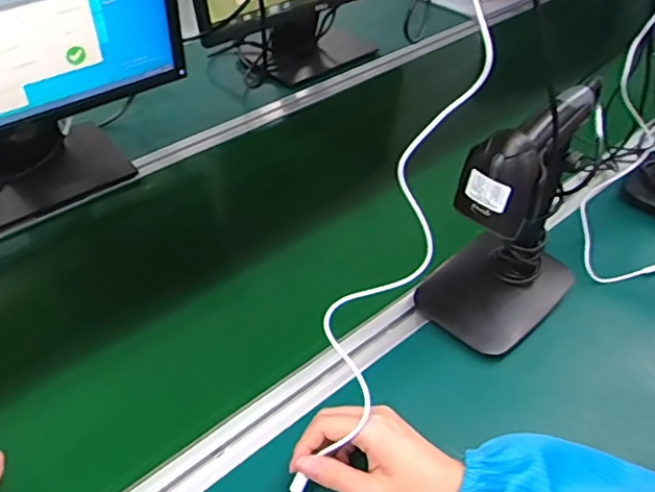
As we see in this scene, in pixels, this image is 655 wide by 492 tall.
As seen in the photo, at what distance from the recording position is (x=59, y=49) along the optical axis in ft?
2.450

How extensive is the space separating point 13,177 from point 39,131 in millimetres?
89

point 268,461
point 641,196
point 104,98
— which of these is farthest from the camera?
point 104,98

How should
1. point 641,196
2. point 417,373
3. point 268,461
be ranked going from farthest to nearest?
1. point 641,196
2. point 417,373
3. point 268,461

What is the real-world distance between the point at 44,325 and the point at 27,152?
0.351 m

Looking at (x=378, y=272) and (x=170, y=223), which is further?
(x=170, y=223)

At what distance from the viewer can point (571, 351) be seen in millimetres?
606

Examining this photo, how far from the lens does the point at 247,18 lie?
3.239ft

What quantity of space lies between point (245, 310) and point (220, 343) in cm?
6.4

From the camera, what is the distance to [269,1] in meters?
1.010

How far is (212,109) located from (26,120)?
310 millimetres

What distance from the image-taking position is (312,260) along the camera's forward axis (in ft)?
2.793

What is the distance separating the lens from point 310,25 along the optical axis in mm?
1104

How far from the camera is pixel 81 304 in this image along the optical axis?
1.074 meters

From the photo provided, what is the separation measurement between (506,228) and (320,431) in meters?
0.235

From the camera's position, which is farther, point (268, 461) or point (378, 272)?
point (378, 272)

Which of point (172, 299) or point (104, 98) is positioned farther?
point (172, 299)

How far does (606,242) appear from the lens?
71.8 centimetres

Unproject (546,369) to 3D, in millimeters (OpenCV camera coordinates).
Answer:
(220, 124, 595)

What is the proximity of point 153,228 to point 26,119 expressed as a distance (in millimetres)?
327

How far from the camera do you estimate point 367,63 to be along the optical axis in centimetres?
102.3

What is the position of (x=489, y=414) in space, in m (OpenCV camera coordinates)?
(0.158, 0.164, 0.578)

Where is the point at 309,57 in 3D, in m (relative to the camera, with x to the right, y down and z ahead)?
(-0.035, -0.365, 1.147)
